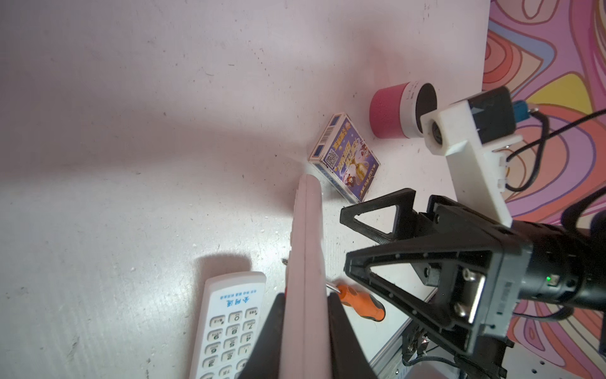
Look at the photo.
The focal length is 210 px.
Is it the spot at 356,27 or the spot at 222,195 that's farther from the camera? the spot at 356,27
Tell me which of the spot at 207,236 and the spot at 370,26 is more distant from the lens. the spot at 370,26
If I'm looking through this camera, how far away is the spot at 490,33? approximately 53.5 centimetres
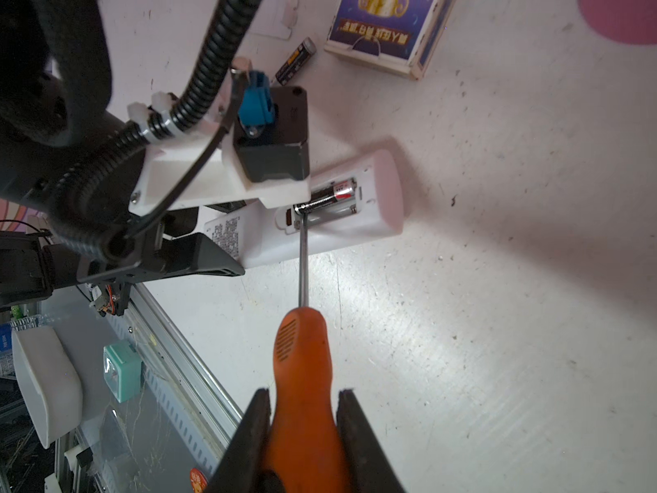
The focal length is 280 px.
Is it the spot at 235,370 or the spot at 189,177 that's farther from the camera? the spot at 235,370
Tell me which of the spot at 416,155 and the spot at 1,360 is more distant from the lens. the spot at 1,360
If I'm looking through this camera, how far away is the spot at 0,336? approximately 57.0 centimetres
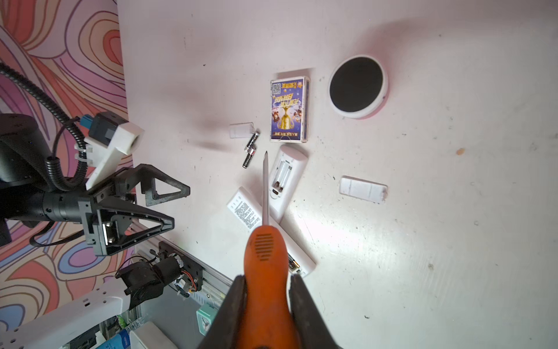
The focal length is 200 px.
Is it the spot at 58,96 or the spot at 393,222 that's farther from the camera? the spot at 58,96
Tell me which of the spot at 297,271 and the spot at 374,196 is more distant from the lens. the spot at 297,271
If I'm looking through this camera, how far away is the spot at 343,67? approximately 21.5 centimetres
